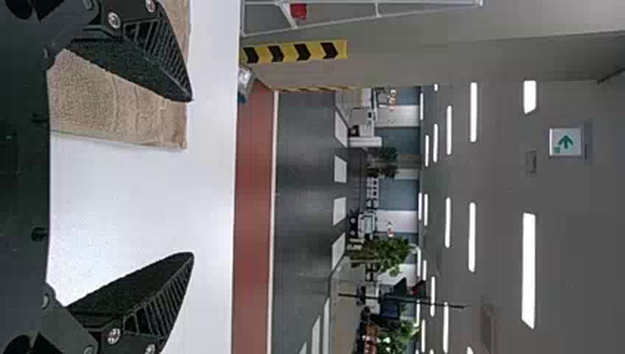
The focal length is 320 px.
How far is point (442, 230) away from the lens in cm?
890.2

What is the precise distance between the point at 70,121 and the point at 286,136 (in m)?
3.34

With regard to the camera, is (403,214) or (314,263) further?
(403,214)

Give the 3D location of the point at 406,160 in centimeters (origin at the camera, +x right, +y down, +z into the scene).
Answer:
(381.2, -67.0, 1374.4)

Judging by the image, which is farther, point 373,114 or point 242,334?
point 373,114

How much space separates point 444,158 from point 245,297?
311.39 inches

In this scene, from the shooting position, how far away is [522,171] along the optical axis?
385.7cm

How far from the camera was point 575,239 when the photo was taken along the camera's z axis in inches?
107.65

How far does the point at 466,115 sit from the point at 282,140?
4.86 metres

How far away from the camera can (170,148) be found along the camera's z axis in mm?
407

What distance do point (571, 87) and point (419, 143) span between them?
1095.1 centimetres

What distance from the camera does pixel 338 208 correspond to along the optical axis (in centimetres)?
744.5

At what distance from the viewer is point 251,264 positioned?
2648 mm

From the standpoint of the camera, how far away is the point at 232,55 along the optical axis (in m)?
0.56

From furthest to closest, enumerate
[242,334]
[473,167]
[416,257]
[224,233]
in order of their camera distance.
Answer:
[416,257] > [473,167] > [242,334] > [224,233]

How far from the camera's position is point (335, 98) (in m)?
6.76

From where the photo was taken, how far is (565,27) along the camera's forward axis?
1.82 metres

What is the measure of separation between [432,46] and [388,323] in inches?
490.81

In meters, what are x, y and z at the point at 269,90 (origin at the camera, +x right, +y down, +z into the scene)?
(-0.452, -0.795, 2.997)

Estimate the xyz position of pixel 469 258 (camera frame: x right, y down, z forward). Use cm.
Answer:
(288.7, 157.8, 604.1)

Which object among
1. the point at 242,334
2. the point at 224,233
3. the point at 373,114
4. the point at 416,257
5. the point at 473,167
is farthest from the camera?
the point at 416,257

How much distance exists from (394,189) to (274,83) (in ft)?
38.75

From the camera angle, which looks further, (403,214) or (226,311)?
(403,214)
